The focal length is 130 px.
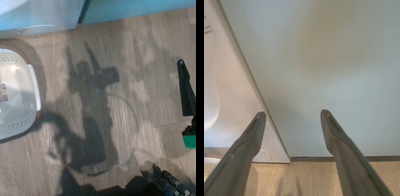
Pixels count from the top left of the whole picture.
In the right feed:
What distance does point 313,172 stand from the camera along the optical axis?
47.7 centimetres

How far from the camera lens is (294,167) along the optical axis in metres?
0.497

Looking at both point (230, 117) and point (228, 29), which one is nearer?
point (228, 29)

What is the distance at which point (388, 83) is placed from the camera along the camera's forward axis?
0.799ft

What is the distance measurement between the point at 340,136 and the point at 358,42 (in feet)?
0.561

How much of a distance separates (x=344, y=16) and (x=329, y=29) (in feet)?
0.079

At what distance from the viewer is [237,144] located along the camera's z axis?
7.3cm

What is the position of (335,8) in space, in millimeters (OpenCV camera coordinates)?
(45, -117, 174)

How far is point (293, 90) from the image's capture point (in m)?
0.265

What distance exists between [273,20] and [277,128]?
254 millimetres

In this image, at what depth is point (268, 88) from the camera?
26.5 cm

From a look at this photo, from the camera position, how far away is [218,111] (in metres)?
0.324

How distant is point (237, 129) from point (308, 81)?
0.837 feet

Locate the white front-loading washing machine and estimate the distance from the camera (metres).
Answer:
(228, 81), 0.260 metres

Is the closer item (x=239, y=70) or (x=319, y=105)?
(x=239, y=70)

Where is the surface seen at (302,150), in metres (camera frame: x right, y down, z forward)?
(0.000, 0.167, 0.416)

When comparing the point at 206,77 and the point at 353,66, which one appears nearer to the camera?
the point at 353,66

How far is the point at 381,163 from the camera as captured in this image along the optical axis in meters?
0.474
